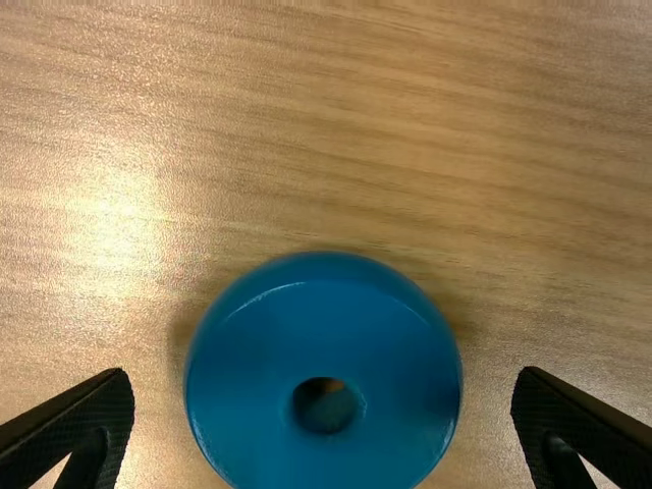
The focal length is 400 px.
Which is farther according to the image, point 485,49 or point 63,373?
point 63,373

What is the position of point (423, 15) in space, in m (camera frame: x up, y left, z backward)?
(0.054, -0.024, -0.091)

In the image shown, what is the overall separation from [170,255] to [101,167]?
0.028 meters

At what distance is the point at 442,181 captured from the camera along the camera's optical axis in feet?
0.327

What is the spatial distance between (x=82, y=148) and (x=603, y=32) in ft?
0.422

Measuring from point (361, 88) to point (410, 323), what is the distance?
0.057 metres

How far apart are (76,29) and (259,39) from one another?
43 mm

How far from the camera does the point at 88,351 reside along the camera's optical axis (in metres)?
0.112

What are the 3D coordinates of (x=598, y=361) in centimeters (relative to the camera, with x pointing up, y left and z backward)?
(-3.3, -7.9, -11.1)

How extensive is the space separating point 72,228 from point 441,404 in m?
0.104

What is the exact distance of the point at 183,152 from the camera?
99 mm

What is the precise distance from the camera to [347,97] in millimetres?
95

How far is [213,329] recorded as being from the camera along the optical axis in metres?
0.090

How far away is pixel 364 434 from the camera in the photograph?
0.312ft

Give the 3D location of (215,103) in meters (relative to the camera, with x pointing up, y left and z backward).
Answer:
(0.035, 0.025, -0.096)

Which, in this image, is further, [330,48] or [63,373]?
[63,373]

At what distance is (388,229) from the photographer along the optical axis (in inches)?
4.05

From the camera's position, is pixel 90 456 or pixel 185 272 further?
pixel 185 272

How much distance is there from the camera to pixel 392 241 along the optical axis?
10.3 centimetres

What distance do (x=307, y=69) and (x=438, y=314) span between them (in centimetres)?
6.7

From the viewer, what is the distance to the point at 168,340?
11.1 cm
